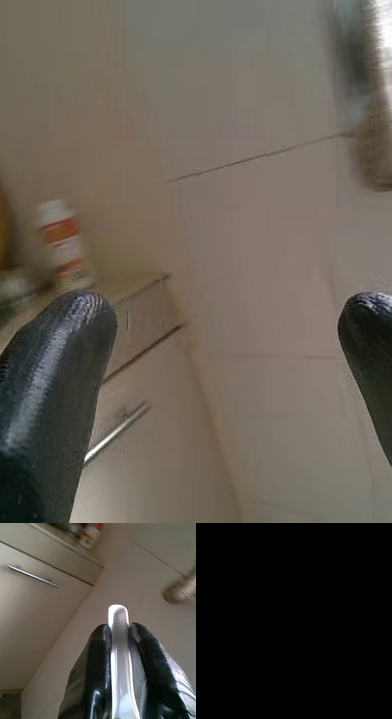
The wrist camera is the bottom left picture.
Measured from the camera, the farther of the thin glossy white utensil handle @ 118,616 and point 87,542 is point 87,542.
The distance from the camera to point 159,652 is 6.5 centimetres.
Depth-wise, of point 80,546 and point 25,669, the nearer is point 80,546.
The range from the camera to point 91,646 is 7.0 centimetres.
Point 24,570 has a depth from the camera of 53.9 centimetres.
